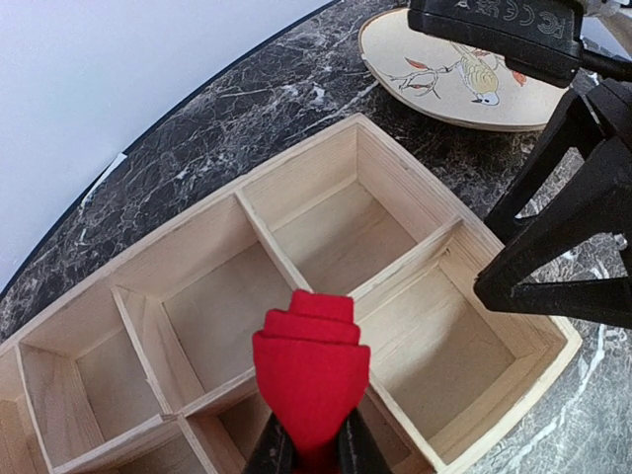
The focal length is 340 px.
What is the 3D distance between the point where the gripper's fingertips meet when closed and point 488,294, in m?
0.078

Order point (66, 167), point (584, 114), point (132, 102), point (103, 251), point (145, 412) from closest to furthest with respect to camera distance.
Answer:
point (584, 114) → point (145, 412) → point (103, 251) → point (66, 167) → point (132, 102)

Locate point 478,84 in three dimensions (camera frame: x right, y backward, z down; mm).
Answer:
(145, -243, -131)

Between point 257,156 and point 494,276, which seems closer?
point 494,276

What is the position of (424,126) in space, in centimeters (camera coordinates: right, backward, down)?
(8.8, -23.7, -8.5)

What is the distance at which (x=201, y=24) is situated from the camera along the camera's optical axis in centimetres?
27.6

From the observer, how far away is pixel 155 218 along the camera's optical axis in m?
0.223

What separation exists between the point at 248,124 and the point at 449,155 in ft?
0.509

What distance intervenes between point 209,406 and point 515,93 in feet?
1.035

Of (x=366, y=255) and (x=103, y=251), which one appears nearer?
(x=366, y=255)

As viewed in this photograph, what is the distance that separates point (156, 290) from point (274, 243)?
0.084 meters

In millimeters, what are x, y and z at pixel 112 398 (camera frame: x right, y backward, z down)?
(-116, -163, 95)

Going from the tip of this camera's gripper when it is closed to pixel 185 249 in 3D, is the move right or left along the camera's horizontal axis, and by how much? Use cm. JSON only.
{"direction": "left", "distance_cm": 6.6}

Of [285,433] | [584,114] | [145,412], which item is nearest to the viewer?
[285,433]

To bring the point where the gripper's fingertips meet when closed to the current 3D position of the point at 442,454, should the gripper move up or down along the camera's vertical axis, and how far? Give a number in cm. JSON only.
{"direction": "down", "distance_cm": 3.1}

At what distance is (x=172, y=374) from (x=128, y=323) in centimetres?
3.2

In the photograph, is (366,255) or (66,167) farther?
(66,167)

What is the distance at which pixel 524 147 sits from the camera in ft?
0.722

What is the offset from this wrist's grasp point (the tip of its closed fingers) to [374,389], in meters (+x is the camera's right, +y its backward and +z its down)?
(0.022, -0.023, 0.003)

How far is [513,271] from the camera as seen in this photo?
0.102m

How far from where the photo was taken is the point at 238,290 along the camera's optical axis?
18.9 cm

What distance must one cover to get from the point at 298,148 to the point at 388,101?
0.425 feet

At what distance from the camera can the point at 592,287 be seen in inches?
3.38

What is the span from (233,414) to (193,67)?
1.012 ft

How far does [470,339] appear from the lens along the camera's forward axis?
161mm

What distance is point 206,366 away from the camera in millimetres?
169

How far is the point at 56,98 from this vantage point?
0.206 meters
